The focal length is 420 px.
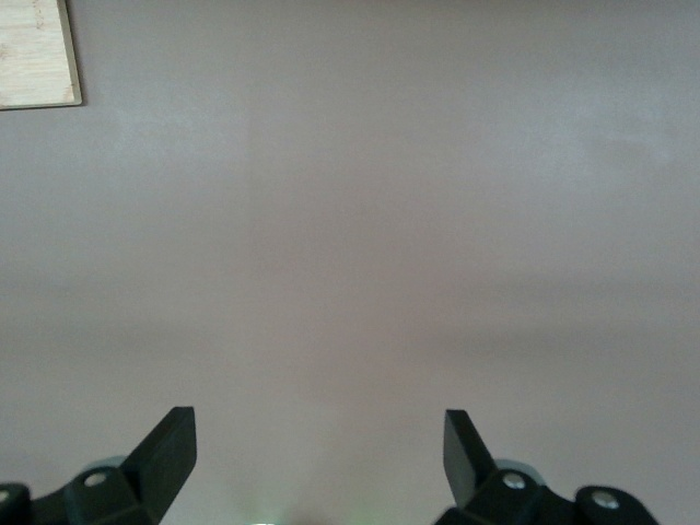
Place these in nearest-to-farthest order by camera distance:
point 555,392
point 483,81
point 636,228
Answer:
point 483,81, point 636,228, point 555,392

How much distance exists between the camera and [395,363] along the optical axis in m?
0.631

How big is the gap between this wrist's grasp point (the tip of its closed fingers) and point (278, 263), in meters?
0.452

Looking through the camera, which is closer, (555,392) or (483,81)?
(483,81)

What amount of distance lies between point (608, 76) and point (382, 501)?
705mm

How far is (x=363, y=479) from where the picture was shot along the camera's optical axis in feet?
2.201

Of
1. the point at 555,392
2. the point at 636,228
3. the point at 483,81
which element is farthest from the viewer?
the point at 555,392

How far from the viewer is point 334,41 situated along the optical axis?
541 millimetres

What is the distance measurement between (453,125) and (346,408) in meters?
0.438

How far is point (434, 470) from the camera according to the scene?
667 mm

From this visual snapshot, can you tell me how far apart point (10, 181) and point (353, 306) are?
0.507 m

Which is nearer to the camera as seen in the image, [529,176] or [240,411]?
[529,176]

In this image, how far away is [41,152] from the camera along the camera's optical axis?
1.872ft

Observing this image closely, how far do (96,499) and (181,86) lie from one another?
1.846 feet

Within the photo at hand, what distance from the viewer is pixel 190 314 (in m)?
0.616

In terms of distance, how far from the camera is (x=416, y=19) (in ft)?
1.758

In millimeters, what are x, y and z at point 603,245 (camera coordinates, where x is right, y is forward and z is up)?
(354, 594, 26)

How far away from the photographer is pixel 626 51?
543mm

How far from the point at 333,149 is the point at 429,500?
567mm

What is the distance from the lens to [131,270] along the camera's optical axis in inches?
23.76

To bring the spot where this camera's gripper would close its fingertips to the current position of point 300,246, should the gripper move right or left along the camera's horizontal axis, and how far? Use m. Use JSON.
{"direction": "left", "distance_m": 0.063}

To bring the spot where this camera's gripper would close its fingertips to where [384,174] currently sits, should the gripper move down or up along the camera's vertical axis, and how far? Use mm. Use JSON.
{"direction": "up", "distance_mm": 182}

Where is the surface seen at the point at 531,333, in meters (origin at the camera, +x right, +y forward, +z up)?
(0.262, 0.620, -0.101)

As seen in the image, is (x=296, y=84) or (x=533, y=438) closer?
(x=296, y=84)

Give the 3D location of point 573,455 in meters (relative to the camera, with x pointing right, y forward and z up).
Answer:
(0.348, 0.660, -0.301)

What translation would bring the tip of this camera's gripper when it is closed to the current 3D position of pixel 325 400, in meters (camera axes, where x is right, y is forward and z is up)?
(-0.031, 0.479, -0.148)

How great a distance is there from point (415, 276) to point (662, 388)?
0.420 meters
